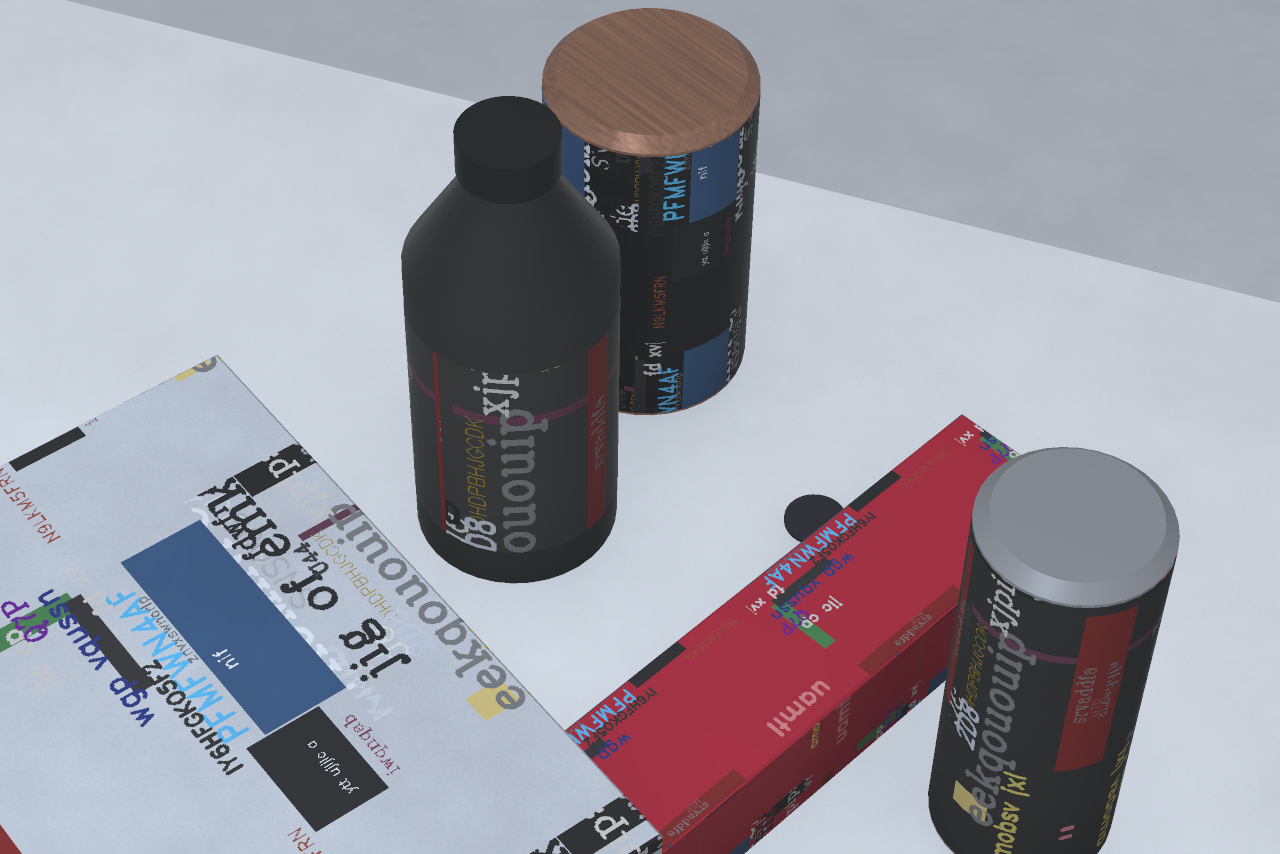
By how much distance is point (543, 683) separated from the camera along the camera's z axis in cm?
86.0

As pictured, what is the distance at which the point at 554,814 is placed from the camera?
757 millimetres

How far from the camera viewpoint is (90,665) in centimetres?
78.7

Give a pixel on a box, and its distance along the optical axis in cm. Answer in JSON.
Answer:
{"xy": [800, 659], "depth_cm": 82.0}

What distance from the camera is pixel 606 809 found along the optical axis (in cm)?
75.8

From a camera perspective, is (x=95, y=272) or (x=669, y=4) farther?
(x=669, y=4)

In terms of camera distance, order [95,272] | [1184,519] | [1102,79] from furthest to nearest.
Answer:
[1102,79], [95,272], [1184,519]

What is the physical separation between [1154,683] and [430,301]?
0.813 ft

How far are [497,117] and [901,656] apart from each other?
0.632 ft

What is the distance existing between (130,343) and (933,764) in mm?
312

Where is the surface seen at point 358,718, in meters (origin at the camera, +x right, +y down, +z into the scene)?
(-0.076, 0.079, 0.777)

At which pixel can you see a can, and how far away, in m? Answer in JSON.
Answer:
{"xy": [666, 189], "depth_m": 0.854}

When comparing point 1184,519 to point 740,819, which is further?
point 1184,519

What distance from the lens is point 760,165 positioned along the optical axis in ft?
6.43

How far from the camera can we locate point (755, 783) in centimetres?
79.7

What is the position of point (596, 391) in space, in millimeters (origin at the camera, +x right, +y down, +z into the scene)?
(-13, -10, 839)

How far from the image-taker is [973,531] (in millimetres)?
734

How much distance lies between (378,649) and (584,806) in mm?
77

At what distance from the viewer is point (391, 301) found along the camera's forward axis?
0.97 metres
